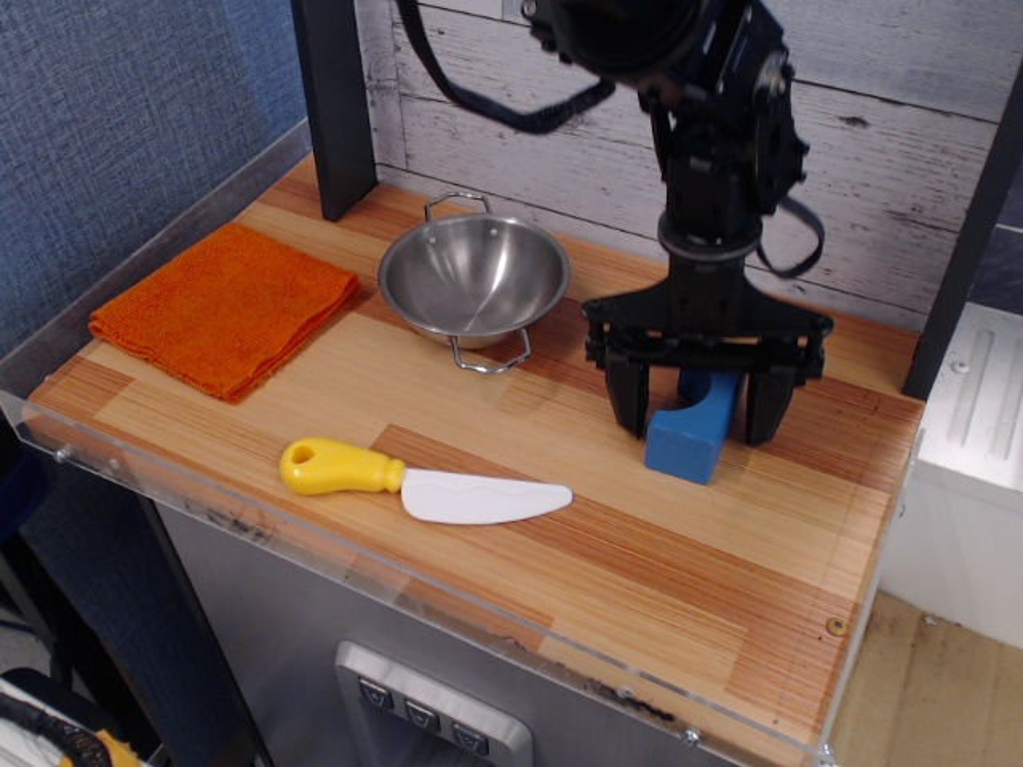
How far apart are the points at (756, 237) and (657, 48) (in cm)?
12.6
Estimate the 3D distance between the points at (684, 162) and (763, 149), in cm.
3.0
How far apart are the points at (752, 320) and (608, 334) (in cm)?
6.4
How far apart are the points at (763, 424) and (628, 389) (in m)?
0.06
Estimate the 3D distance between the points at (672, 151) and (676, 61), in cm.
9.1
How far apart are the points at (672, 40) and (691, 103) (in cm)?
5.0
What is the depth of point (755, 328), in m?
0.40
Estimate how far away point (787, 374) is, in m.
0.40
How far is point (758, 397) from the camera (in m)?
0.41
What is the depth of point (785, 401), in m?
0.41
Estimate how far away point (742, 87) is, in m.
0.31
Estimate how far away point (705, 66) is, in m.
0.30
